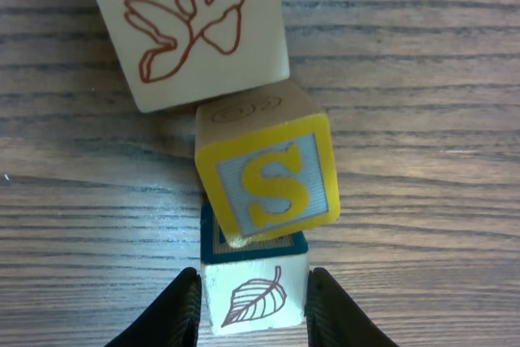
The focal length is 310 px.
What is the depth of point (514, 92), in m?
0.10
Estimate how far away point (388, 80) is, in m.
0.10
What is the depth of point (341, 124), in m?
0.10
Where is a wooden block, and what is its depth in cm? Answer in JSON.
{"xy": [201, 48], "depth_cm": 5.6}
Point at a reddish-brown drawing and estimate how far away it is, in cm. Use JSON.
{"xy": [205, 19], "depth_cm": 5.3}
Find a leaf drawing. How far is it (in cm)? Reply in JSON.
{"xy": [259, 297], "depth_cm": 8.9}
